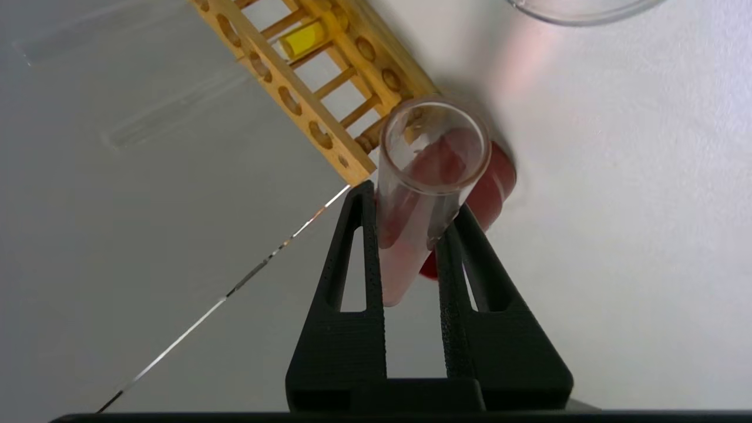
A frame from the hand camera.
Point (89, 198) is 9.4 inches above the work surface.
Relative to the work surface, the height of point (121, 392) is 13.5 inches.
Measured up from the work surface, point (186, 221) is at 7.3 inches.
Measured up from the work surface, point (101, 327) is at 12.4 inches.
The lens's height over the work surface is 7.5 inches.
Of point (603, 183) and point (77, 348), point (77, 348) is higher.
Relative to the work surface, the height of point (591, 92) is 0.0 inches.
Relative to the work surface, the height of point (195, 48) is 1.9 inches.
